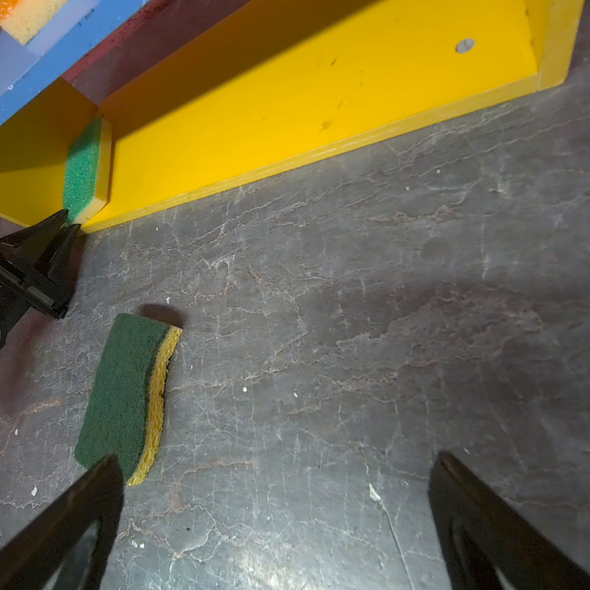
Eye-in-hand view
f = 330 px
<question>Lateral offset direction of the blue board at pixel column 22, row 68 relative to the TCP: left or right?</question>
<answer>left</answer>
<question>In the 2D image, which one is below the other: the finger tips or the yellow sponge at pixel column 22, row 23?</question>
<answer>the finger tips</answer>
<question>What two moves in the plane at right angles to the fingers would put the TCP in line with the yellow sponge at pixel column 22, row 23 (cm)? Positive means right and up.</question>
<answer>(-15.2, 13.3)</answer>
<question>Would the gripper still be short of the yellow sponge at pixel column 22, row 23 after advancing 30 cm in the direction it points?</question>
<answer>no</answer>
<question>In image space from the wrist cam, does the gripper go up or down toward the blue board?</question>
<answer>up</answer>
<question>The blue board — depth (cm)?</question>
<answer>20.3</answer>
